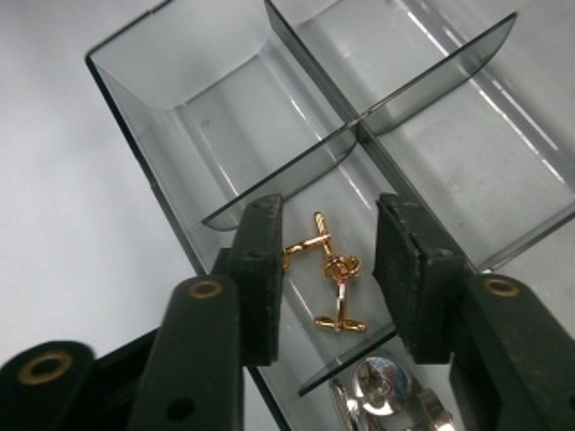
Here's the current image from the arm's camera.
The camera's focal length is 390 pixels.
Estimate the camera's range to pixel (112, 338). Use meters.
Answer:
Maybe 0.152 m.
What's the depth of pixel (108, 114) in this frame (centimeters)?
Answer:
I'd estimate 17.5 cm.
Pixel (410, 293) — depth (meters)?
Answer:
It's roughly 0.078 m from the lens.
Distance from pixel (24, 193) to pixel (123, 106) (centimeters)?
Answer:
I'd say 8.2 cm.
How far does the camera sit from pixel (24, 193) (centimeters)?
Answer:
Its depth is about 17.6 cm.
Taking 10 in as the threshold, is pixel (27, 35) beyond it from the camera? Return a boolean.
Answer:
False
